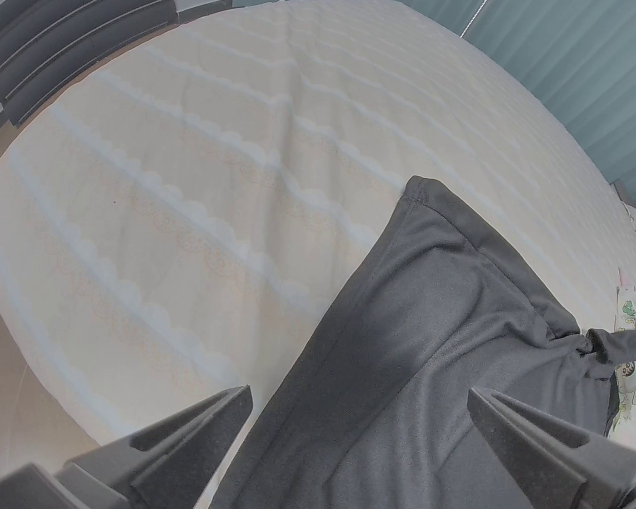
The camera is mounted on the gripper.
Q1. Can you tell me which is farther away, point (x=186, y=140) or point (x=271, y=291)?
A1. point (x=186, y=140)

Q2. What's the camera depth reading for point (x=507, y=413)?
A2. 5.1 cm

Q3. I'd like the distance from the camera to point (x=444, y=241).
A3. 19.7 cm

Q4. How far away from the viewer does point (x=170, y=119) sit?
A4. 21.1 cm

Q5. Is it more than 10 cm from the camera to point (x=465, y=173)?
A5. yes

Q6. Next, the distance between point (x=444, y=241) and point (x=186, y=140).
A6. 25.9 cm

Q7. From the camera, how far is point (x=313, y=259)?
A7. 17.8 cm

